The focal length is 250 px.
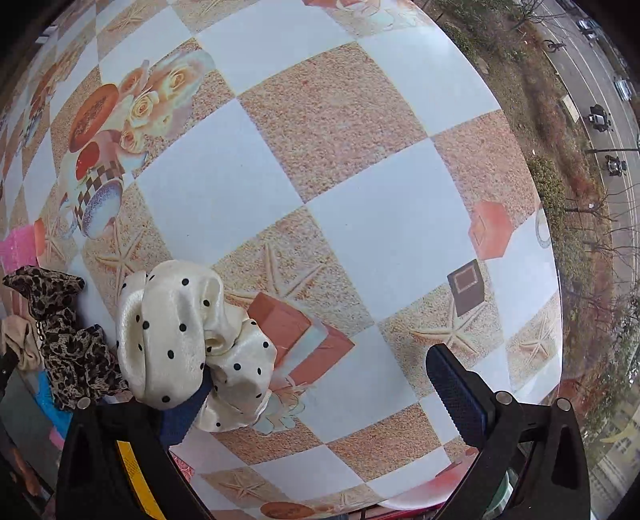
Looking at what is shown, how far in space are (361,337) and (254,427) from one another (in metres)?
0.091

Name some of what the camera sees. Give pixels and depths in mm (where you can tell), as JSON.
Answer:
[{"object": "leopard-print scrunchie", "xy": [60, 332]}, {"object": "cream polka-dot scrunchie", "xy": [188, 340], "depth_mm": 69}]

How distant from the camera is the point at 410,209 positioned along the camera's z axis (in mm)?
102

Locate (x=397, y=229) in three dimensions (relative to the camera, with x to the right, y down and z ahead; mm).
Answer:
(33, -19, 104)

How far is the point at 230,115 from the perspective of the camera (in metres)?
0.090

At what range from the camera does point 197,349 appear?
2.78 inches

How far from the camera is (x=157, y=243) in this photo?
10.1 centimetres

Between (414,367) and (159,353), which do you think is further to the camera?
(414,367)

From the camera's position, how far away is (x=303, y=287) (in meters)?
0.109

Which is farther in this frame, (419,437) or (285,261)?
(419,437)

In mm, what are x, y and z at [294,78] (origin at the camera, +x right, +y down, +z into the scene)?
(-13, -89, 86)

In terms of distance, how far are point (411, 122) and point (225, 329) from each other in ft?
0.383

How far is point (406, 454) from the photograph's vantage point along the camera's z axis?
0.449 ft

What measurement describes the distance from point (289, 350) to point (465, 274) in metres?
0.096

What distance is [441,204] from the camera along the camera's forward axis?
0.332 ft

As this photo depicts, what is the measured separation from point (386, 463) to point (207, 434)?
0.130 meters

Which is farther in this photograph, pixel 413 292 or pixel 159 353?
pixel 413 292

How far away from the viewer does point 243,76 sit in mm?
85
